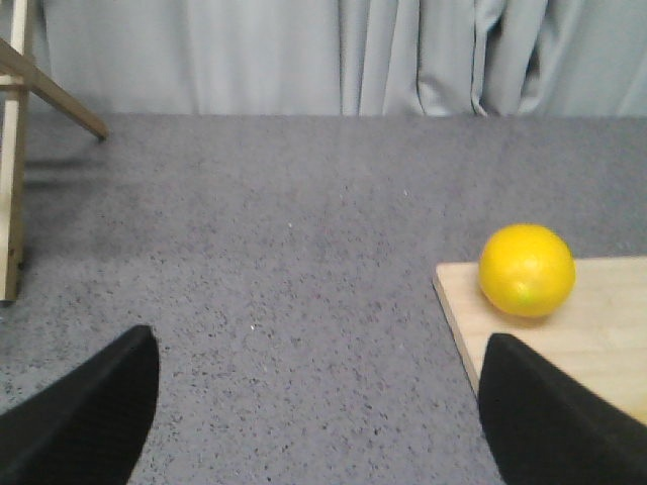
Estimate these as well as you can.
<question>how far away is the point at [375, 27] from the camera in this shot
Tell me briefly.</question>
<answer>The depth is 0.620 m.</answer>
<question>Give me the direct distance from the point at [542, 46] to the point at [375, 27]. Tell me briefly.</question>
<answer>That's roughly 0.227 m.</answer>
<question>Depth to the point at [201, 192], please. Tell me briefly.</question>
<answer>Maybe 0.532 m.</answer>
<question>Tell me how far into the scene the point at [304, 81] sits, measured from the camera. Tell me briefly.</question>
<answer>Approximately 0.664 m.</answer>
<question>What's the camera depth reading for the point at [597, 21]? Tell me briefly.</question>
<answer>Close to 0.677 m.</answer>
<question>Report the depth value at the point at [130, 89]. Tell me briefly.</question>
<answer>The camera is 0.648 m from the point at [130, 89].</answer>
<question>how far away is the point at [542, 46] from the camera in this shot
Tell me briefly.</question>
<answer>It's 0.661 m away.</answer>
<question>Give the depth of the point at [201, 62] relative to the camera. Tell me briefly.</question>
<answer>I'd estimate 0.638 m.</answer>
